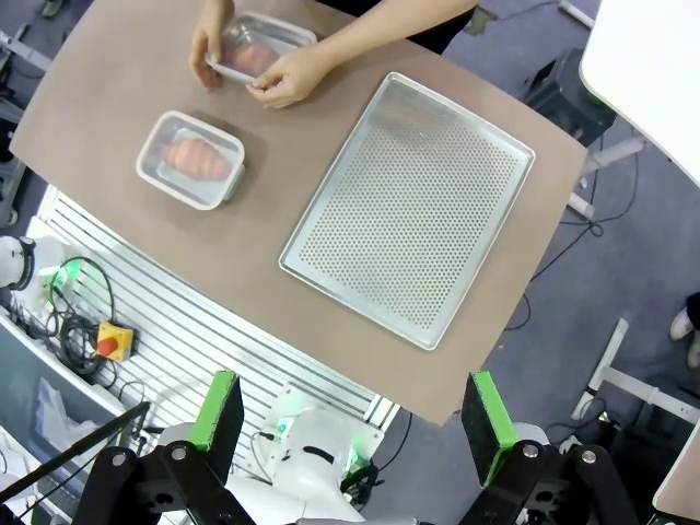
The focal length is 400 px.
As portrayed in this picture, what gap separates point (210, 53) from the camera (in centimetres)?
59.7

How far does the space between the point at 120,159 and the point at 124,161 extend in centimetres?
1.1

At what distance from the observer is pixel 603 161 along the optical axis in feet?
3.409

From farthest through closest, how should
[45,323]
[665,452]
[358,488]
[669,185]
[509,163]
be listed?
1. [669,185]
2. [665,452]
3. [45,323]
4. [358,488]
5. [509,163]

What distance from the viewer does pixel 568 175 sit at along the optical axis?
2.158 ft

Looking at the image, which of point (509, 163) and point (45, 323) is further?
point (45, 323)

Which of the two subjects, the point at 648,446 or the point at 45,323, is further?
the point at 648,446

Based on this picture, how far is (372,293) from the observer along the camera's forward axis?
0.670m

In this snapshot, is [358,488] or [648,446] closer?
[358,488]

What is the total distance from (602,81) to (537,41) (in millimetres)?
1189

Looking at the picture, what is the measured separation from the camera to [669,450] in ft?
3.964

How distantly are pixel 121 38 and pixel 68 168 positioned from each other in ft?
1.039

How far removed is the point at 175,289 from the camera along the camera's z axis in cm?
82.4

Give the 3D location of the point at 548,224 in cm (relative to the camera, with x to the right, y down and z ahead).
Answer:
(35.9, -8.2, 66.1)

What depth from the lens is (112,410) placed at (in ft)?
2.583

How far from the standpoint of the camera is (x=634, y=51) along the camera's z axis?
64.4 centimetres

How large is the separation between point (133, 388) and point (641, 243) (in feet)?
6.729

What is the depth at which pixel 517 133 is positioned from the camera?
0.660 m

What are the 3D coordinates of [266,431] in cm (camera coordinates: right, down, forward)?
(-18.4, 34.9, 79.6)

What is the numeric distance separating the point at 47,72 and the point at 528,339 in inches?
74.83

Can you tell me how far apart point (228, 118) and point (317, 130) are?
173 millimetres

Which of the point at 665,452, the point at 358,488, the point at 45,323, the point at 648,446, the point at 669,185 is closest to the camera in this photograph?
the point at 358,488

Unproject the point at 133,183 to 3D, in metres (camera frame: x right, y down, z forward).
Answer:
(-0.425, -0.169, 0.683)
